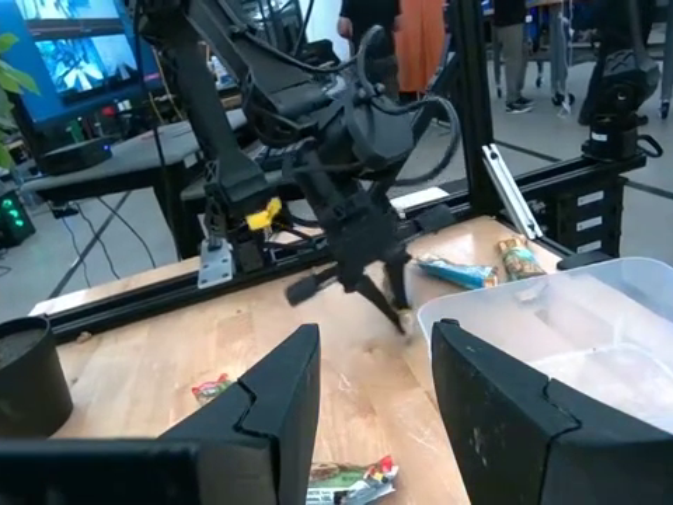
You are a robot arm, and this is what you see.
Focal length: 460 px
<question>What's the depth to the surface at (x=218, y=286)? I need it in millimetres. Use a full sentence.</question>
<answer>The estimated depth of the surface at (x=218, y=286) from the camera is 642 mm.</answer>
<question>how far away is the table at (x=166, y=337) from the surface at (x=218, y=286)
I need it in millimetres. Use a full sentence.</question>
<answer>Taking depth into account, the surface at (x=218, y=286) and the table at (x=166, y=337) are 103 mm apart.</answer>
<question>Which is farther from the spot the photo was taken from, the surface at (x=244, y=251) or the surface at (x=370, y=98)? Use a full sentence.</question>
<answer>From the camera's viewpoint, the farther of the surface at (x=244, y=251) and the surface at (x=370, y=98) is the surface at (x=244, y=251).</answer>
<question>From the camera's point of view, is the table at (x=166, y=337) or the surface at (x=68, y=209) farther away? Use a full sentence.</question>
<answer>In terms of distance to the camera, between the surface at (x=68, y=209) and the table at (x=166, y=337) the larger belongs to the surface at (x=68, y=209).</answer>
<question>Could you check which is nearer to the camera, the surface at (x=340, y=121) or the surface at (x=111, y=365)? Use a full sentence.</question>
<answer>Of the surface at (x=340, y=121) and the surface at (x=111, y=365), the lower depth value goes to the surface at (x=340, y=121).</answer>
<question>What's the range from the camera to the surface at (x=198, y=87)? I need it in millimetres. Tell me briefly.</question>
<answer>The depth of the surface at (x=198, y=87) is 568 mm.</answer>
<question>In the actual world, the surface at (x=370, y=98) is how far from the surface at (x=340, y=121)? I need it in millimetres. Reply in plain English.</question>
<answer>Straight-line distance, the surface at (x=370, y=98) to the surface at (x=340, y=121): 33 mm.</answer>
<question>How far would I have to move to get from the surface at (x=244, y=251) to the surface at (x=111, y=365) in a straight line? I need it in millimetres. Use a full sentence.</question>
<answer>In the real scene, the surface at (x=244, y=251) and the surface at (x=111, y=365) are separated by 226 mm, point to point.</answer>
